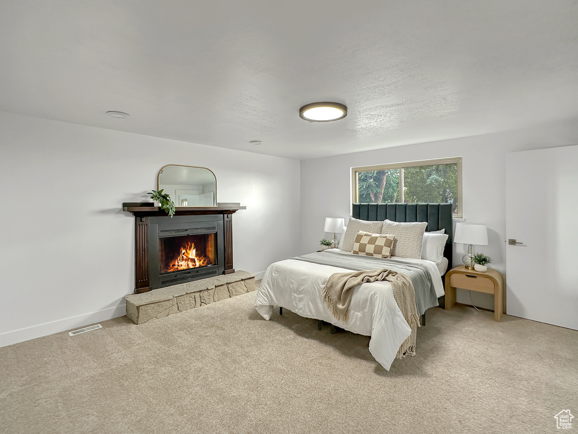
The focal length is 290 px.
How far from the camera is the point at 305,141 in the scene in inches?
168

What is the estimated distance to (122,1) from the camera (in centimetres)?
134

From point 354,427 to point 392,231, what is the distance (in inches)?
109

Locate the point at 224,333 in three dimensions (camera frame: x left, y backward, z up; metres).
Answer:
(0.70, -3.19, -1.28)

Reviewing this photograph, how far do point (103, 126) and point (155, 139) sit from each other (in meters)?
0.67

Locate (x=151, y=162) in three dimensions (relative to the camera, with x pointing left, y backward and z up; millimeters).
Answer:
(1885, -4010, 742)

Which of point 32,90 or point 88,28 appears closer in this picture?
point 88,28

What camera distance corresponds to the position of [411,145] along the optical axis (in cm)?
463

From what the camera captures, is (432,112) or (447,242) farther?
(447,242)

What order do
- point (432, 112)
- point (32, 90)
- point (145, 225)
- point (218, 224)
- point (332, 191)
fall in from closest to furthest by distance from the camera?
1. point (32, 90)
2. point (432, 112)
3. point (145, 225)
4. point (218, 224)
5. point (332, 191)

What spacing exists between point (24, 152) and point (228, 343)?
9.52ft

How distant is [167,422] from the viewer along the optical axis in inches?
75.1

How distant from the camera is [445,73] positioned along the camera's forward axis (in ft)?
6.84

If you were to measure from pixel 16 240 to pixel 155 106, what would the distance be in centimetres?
205

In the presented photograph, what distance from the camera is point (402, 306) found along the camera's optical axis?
267cm

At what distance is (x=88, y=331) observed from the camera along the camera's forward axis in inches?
129

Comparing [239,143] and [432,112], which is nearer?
[432,112]

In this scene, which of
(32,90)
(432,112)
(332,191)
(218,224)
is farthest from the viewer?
(332,191)

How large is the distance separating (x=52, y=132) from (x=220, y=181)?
2.19 m

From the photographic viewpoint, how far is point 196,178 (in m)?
4.47

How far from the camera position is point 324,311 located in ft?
9.89

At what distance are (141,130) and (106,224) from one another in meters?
1.25

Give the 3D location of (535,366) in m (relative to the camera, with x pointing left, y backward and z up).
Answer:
(-2.10, -2.49, -1.28)
